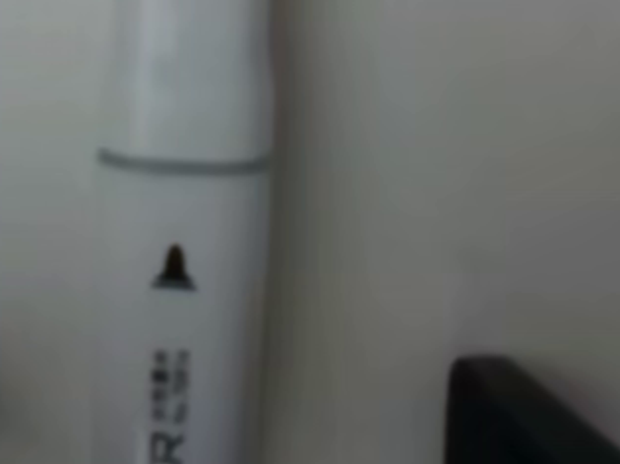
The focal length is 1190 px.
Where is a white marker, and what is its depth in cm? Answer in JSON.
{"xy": [186, 236], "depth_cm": 11.0}
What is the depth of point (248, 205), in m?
0.110
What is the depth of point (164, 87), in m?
0.107
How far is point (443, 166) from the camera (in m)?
0.121
